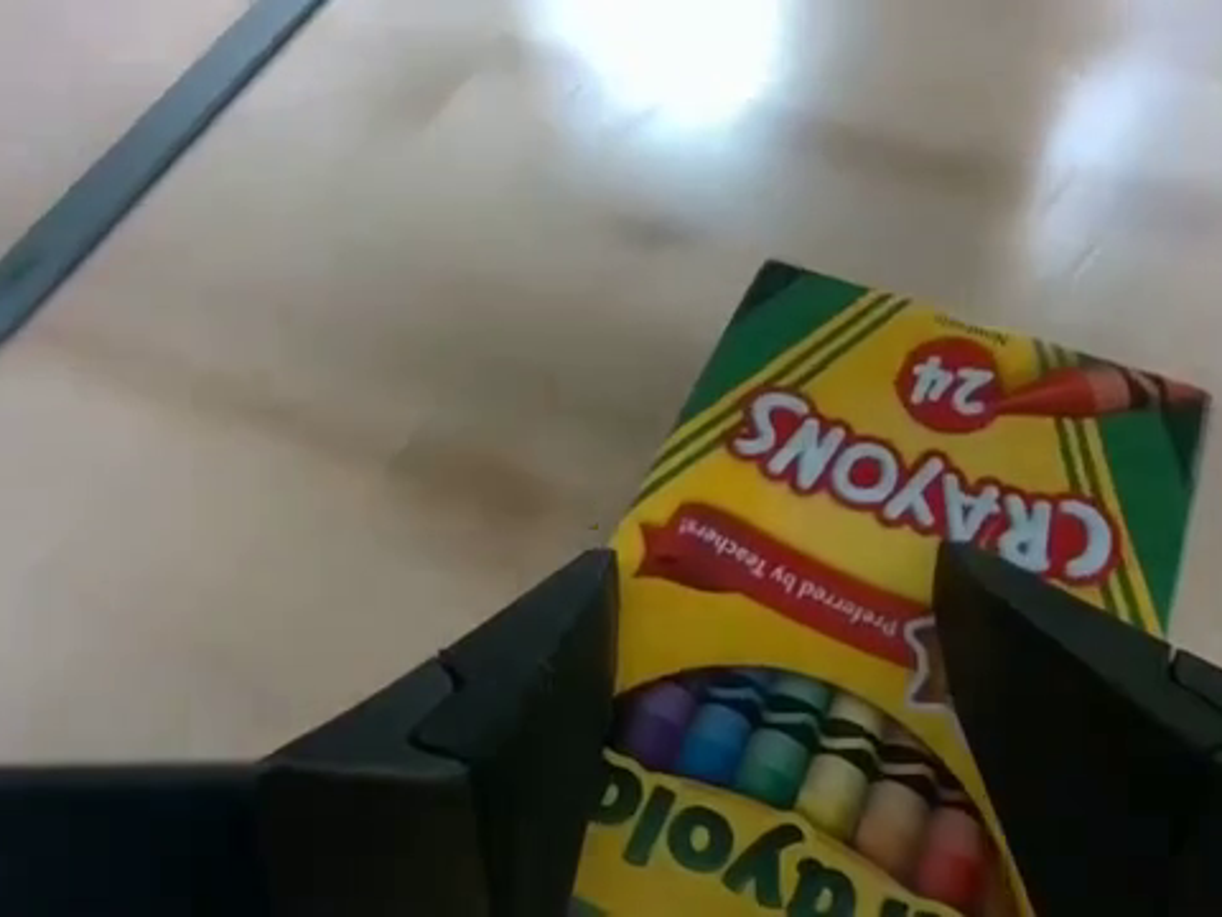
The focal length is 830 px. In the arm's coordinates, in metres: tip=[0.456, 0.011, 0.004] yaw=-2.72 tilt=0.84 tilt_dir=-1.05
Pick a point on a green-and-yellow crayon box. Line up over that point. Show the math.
Green-and-yellow crayon box: at (925, 513)
Spot straight below the gripper: (798, 612)
Offset right in the image ≈ 0.018 m
Offset up in the image ≈ 0.014 m
Image right, in the arm's axes = (cos(yaw), sin(yaw)) = (cos(-2.72), sin(-2.72)) = (-0.912, -0.409)
Image up, in the arm's axes = (-sin(yaw), cos(yaw)) = (0.409, -0.912)
Move = offset right · image right + offset up · image up = 0.018 · (-0.912, -0.409) + 0.014 · (0.409, -0.912) = (-0.011, -0.020) m
Target = tip + move = (0.456, 0.011) + (-0.011, -0.020) = (0.445, -0.009) m
Length of the move = √((-0.011)² + (-0.020)²) = 0.023 m
Already lined up (within 0.02 m)? 0.023 ≥ 0.02, so no
